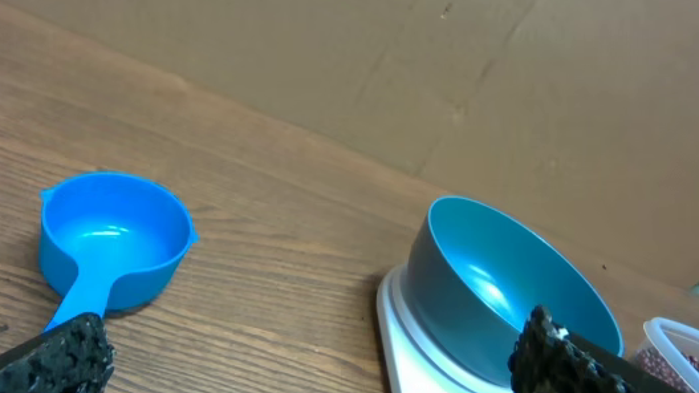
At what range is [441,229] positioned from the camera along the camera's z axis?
15.60 inches

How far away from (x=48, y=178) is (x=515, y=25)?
1.889ft

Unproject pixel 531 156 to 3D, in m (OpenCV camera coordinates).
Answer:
(0.290, -0.065, 0.709)

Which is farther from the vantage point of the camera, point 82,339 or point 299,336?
point 299,336

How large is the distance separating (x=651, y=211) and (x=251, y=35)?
761 millimetres

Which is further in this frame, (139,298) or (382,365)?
(382,365)

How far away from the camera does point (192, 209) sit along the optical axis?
0.368 meters

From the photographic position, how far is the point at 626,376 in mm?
71

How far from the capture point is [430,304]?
1.035ft

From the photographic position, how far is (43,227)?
22.2 cm

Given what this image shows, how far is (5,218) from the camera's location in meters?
0.268

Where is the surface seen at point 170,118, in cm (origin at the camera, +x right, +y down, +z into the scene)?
(-20.0, -8.7, 46.6)

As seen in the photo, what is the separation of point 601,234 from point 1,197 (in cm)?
89.4

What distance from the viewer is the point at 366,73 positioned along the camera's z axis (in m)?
0.598

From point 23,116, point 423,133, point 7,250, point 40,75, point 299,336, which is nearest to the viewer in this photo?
point 7,250

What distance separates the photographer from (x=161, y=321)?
26.9 centimetres

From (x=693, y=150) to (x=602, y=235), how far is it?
7.77 inches

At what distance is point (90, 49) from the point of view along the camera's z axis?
50.0 cm

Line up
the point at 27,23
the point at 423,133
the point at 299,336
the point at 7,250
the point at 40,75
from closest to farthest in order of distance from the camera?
1. the point at 7,250
2. the point at 299,336
3. the point at 40,75
4. the point at 27,23
5. the point at 423,133

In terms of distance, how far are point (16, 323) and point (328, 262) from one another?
24.3 cm

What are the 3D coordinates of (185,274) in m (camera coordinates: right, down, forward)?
(-0.121, 0.057, 0.309)

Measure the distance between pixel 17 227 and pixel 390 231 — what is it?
0.360 m

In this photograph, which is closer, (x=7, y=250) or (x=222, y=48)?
(x=7, y=250)
